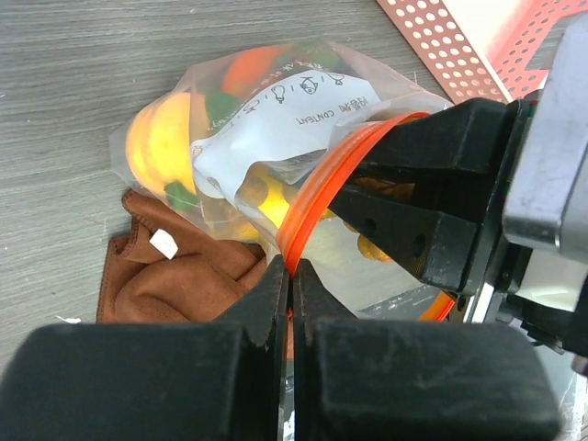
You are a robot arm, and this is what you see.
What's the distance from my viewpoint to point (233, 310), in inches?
3.6 in.
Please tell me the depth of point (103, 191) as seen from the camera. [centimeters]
30.6 cm.
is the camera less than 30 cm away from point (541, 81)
No.
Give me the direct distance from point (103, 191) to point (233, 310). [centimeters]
26.6 cm.
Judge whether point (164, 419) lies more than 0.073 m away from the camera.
No.
